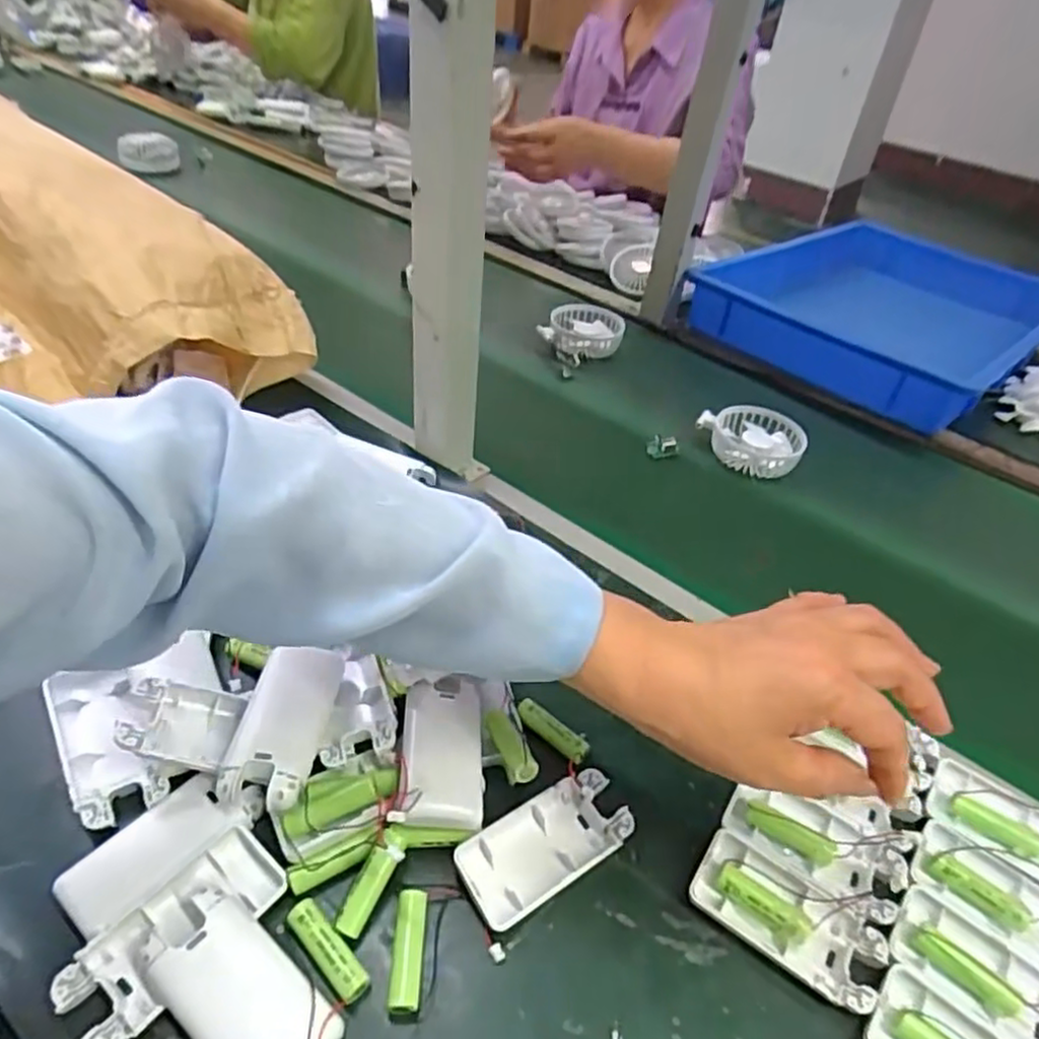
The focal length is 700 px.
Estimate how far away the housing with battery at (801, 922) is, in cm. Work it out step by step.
Edges: (696, 870), (885, 968)
Actual span ≈ 11.1 cm
Apparent span = √((885 − 696)² + (968 − 870)²) = 213 px
Distance from the camera = focal length × actual span ÷ apparent span = 700 × 11.1 ÷ 213 = 36.5 cm
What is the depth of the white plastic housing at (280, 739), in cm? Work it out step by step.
Edges: (308, 647), (239, 809)
Actual span ≈ 9.6 cm
Apparent span = √((308 − 239)² + (809 − 647)²) = 176 px
Distance from the camera = focal length × actual span ÷ apparent span = 700 × 9.6 ÷ 176 = 38.2 cm
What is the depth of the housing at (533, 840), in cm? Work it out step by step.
Edges: (475, 907), (626, 806)
Actual span ≈ 9.8 cm
Apparent span = √((626 − 475)² + (907 − 806)²) = 182 px
Distance from the camera = focal length × actual span ÷ apparent span = 700 × 9.8 ÷ 182 = 37.7 cm
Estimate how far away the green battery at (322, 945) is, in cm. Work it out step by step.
Edges: (295, 903), (361, 996)
Actual span ≈ 5.4 cm
Apparent span = √((361 − 295)² + (996 − 903)²) = 114 px
Distance from the camera = focal length × actual span ÷ apparent span = 700 × 5.4 ÷ 114 = 33.2 cm
